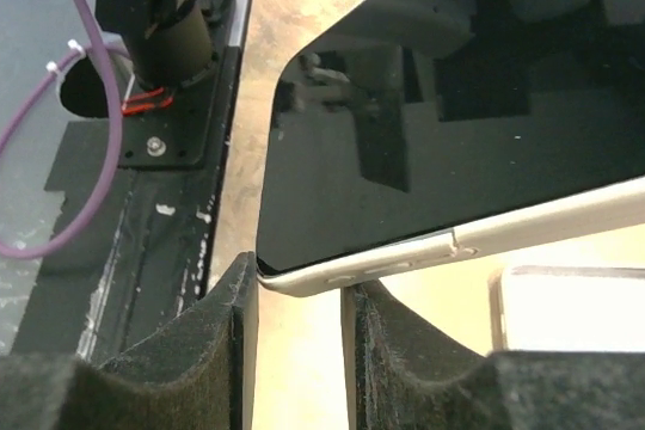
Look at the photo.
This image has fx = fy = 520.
1. Tell me the sideways offset of the phone seen at x=485, y=134 relative to the end effector. Use m.
0.034 meters right
